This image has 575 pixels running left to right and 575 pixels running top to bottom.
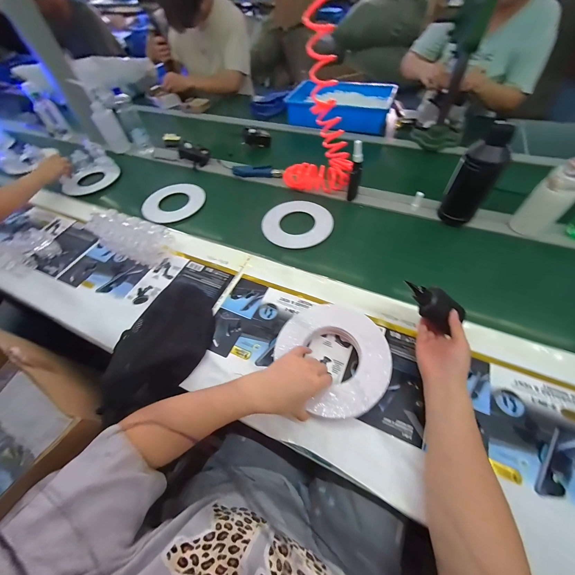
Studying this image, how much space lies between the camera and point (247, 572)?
0.739 ft

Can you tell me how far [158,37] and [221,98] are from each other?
349 millimetres

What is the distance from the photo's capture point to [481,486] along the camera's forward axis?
0.306 m

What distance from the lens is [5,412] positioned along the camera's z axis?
1.463 feet

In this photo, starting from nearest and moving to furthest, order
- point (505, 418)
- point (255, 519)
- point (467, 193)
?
1. point (255, 519)
2. point (505, 418)
3. point (467, 193)

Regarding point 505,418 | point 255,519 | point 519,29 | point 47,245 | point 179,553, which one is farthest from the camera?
point 519,29

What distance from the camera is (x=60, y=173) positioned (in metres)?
0.848

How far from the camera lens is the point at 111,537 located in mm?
223

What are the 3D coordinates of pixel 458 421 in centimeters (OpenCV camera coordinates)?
(24.2, 18.9, 35.0)

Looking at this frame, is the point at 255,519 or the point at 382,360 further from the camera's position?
the point at 382,360

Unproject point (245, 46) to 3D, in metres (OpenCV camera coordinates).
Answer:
(-0.226, -1.285, 1.326)

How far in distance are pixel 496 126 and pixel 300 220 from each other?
1.553ft

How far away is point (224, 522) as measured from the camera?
271 mm

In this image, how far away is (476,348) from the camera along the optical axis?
50.2cm

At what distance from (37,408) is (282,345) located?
45.7 centimetres

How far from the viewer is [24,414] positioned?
1.464ft

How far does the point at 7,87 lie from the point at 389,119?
2571 millimetres

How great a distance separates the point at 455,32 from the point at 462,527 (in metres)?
1.210

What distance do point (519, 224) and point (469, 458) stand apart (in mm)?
594

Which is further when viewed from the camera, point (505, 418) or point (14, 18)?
point (14, 18)

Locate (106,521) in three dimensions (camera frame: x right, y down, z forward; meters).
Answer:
(-0.166, 0.215, 0.228)

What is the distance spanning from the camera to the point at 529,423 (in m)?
0.387

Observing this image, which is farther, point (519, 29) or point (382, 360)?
point (519, 29)
